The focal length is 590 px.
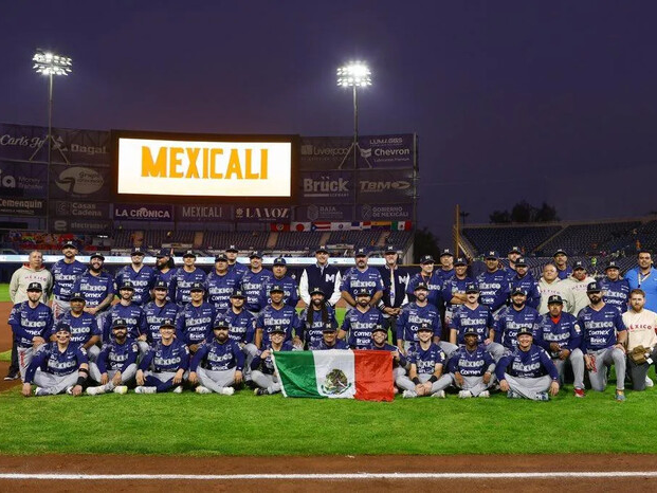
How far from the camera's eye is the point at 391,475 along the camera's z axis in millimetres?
5667

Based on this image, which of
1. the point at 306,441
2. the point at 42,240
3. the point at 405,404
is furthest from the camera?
the point at 42,240

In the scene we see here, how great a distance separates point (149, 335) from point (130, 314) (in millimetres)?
495

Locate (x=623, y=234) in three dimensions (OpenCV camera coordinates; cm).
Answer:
(2851, -118, 5669)

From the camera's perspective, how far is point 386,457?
20.4ft

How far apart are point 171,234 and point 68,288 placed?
41.2 metres

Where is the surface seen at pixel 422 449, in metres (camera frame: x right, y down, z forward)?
(1.03, 2.22, 6.47)

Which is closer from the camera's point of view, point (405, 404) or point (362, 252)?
point (405, 404)

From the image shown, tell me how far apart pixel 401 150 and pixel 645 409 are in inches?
1449

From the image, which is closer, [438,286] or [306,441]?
[306,441]

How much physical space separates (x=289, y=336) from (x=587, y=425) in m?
4.81

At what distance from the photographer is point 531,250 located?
2478 inches

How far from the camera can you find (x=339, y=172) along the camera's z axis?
1739 inches

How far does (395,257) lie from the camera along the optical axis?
1140 cm

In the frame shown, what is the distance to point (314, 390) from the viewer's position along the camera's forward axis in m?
9.21

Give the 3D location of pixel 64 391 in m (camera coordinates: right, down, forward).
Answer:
(-4.12, 2.27, 9.34)

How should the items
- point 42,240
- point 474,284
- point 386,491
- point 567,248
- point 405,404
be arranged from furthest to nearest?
point 567,248 → point 42,240 → point 474,284 → point 405,404 → point 386,491

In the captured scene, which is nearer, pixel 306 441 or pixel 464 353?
pixel 306 441

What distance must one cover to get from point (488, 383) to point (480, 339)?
0.81 metres

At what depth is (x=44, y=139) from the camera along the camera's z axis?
4436 centimetres

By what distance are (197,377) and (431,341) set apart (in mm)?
3820

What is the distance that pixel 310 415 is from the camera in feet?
26.5

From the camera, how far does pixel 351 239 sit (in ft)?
164
